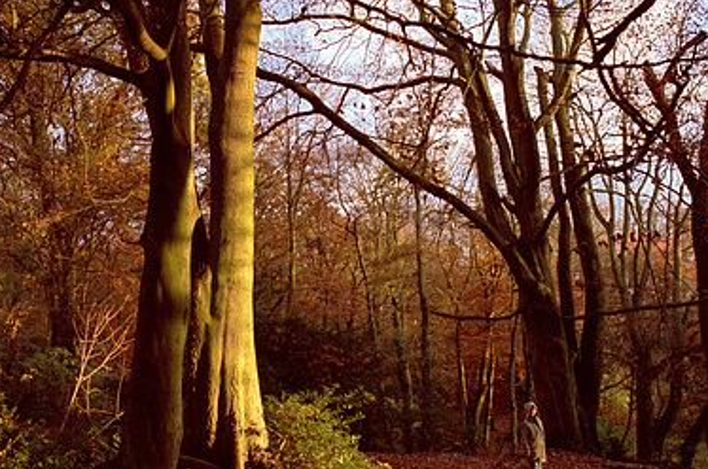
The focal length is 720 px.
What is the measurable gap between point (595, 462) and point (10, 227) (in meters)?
11.7

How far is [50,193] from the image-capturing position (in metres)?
13.6

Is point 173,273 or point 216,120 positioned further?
point 216,120

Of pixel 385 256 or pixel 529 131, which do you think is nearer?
pixel 529 131

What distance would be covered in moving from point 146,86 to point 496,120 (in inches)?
284

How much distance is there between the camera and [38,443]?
7995 mm

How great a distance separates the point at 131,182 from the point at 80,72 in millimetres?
2438

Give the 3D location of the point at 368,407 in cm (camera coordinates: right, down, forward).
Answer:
(24, 327, 1379)

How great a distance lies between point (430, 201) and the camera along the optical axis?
2240cm

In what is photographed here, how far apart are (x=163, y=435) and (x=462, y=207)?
6.06 metres

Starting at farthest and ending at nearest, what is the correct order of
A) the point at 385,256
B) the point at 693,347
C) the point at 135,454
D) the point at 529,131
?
the point at 385,256 > the point at 693,347 > the point at 529,131 > the point at 135,454

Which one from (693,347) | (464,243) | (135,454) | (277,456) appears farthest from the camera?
(464,243)

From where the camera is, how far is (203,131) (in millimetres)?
16262

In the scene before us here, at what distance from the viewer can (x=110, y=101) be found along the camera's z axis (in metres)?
14.2

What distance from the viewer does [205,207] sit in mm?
19394

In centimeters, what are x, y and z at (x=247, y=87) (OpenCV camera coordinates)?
(-123, -167, 804)

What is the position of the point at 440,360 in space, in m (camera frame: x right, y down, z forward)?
(2.93, 4.33, 25.23)

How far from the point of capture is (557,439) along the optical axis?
1201 cm

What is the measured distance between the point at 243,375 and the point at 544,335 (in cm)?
607

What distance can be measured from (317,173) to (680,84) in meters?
17.8

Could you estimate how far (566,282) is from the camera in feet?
45.4

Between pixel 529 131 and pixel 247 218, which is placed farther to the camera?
pixel 529 131

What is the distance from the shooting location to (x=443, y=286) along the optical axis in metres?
25.5
